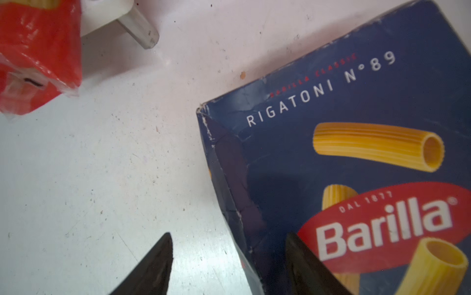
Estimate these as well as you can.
To set a sponge in the opposite half of the image from the part of the rigatoni box near column 357, row 107, should the robot put it in the left or right half?
left

If you guide a person facing the camera toward the red-ended bag near column 38, row 51 by clock directions, with 12 straight ahead, is it closer to 9 o'clock or 3 o'clock?
3 o'clock

